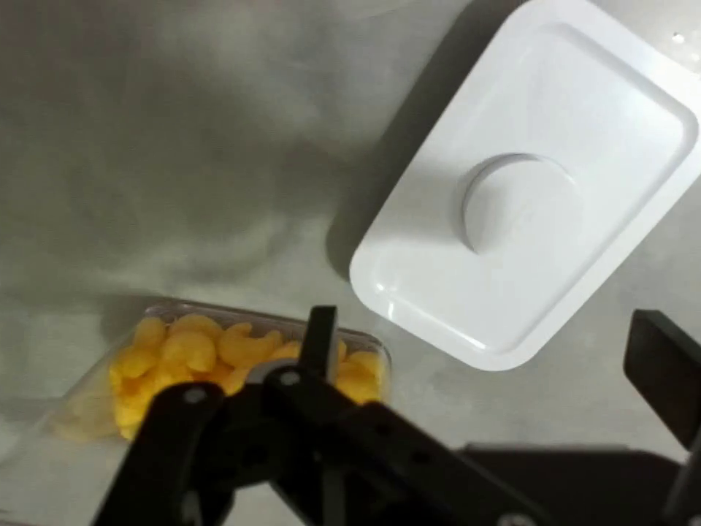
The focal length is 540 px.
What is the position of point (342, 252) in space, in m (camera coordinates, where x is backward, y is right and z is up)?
(-0.294, -0.004, 0.006)

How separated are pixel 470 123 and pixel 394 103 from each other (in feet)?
0.15

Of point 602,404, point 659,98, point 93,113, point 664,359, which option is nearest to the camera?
point 664,359

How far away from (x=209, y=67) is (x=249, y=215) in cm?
7.5

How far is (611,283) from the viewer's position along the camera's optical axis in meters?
0.28

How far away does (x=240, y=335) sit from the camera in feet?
0.98

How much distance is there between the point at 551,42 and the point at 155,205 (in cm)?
21.2

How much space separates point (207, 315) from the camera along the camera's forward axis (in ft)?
1.03

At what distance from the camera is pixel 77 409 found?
0.867ft

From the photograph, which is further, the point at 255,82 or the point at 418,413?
the point at 418,413

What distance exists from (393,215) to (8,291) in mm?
238

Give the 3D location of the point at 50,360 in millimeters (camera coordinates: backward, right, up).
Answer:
(-350, -187, -61)

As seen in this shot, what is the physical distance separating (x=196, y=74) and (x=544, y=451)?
0.775 ft

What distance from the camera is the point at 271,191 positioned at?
0.931 feet

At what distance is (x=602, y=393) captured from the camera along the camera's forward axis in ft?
1.02

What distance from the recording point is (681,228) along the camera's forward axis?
0.26m

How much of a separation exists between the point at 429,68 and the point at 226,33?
95 millimetres

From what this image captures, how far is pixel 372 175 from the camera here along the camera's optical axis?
274 mm

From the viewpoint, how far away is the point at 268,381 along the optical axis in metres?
0.11

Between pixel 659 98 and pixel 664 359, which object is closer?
pixel 664 359

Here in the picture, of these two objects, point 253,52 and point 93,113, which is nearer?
point 253,52

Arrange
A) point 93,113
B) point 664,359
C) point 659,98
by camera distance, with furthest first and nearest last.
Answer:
point 93,113
point 659,98
point 664,359

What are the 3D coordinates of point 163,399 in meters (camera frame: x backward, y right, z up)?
(-0.108, -0.037, -0.027)
